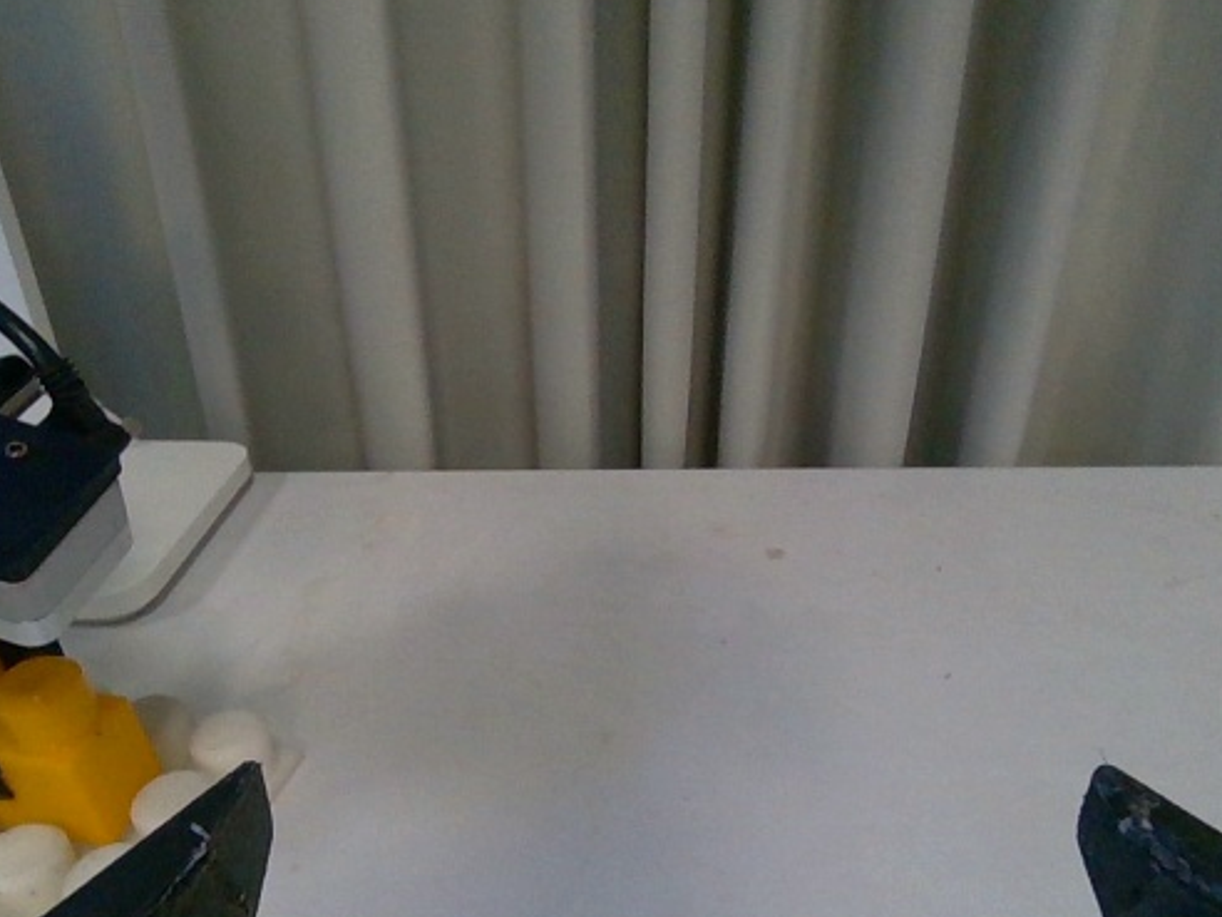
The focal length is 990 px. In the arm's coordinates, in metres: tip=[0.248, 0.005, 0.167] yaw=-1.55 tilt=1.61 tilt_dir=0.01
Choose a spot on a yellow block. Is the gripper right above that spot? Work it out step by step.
Yellow block: at (68, 744)
Where the gripper would land: below the picture
Offset right in the picture ≈ -0.154 m
Offset up in the picture ≈ 0.145 m
Picture right, in the arm's axes = (cos(yaw), sin(yaw)) = (cos(-1.55), sin(-1.55)) = (0.021, -1.000)
Picture up, in the arm's axes = (-sin(yaw), cos(yaw)) = (1.000, 0.021)
Move = offset right · picture right + offset up · picture up = -0.154 · (0.021, -1.000) + 0.145 · (1.000, 0.021) = (0.142, 0.157) m
Goal = tip + move = (0.248, 0.005) + (0.142, 0.157) = (0.390, 0.162) m
Length of the move = √(0.142² + 0.157²) = 0.212 m
Lined up (within 0.02 m)? 0.212 ≥ 0.02, so no
